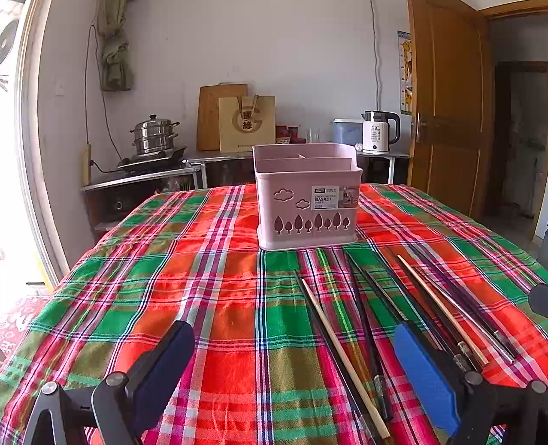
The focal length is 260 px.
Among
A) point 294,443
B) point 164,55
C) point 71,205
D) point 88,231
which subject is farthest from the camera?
point 164,55

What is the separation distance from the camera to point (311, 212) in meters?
0.360

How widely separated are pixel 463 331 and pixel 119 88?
2013 millimetres

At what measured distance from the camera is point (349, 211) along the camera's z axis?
14.43 inches

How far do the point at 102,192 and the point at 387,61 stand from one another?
205.9 centimetres

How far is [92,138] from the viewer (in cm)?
125.8

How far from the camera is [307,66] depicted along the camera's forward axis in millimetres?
1520

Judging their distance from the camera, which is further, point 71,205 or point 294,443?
point 71,205

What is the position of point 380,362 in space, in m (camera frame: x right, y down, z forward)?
(0.085, 0.112, 0.179)

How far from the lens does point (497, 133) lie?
2.117 m

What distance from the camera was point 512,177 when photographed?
2.361m

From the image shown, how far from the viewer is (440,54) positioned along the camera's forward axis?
3.615ft

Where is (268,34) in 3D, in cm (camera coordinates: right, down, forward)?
(-6.2, -125.5, 143.1)

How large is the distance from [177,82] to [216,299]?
5.614 ft

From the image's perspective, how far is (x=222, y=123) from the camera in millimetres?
1362

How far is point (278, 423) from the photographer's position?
0.448ft

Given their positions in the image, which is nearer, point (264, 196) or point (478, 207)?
point (264, 196)

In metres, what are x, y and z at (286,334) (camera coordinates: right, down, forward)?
(0.010, 0.098, 0.217)

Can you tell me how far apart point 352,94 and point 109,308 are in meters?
1.803

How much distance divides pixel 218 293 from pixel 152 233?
0.236 m

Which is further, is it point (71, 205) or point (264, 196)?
point (71, 205)

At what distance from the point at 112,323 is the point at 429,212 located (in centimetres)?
59.7

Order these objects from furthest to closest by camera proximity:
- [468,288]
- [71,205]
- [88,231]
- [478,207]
[478,207] > [88,231] > [71,205] > [468,288]
